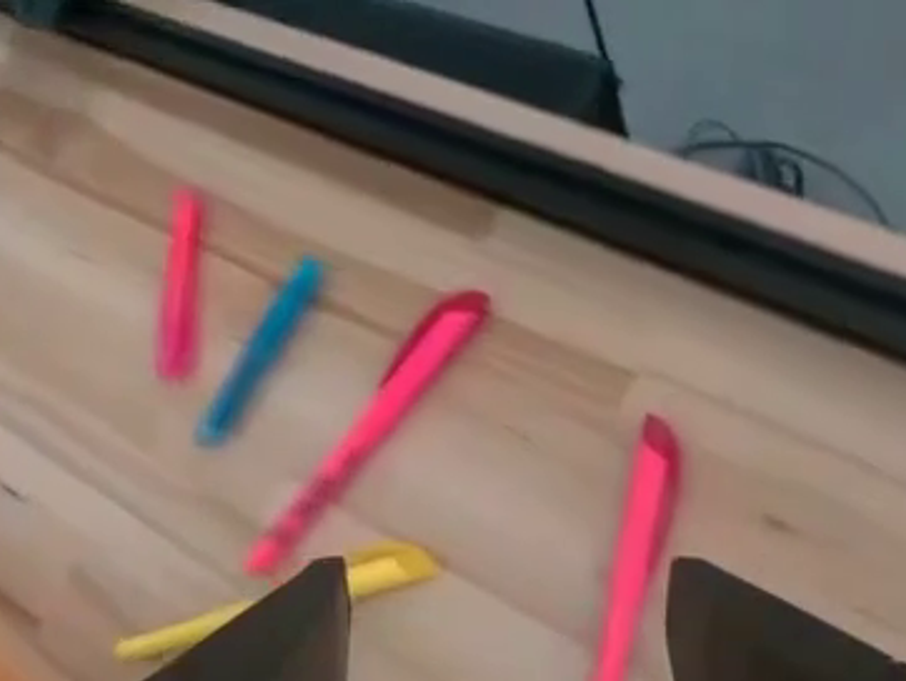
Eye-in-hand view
In a mirror-image copy of the picture, is the pink marker @ (656, 461) farther left than the light blue marker @ (279, 324)? -> Yes
Would turning the camera to the left make the pink marker @ (656, 461) drift toward the edge of the frame? -> Yes
With respect to the light blue marker @ (279, 324), does a leftward slide of the gripper in the camera image move it away from it or toward it? -> Toward it
